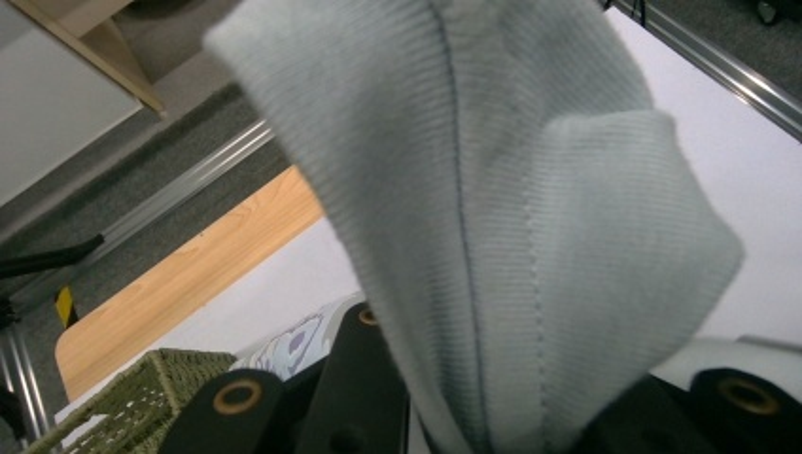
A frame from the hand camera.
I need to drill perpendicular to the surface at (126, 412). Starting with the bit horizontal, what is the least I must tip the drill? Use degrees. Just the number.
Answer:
16
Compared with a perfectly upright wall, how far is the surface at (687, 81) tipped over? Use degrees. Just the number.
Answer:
90
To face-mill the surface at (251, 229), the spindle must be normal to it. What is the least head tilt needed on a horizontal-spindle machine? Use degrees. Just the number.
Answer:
89
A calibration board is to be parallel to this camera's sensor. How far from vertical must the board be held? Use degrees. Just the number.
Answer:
68
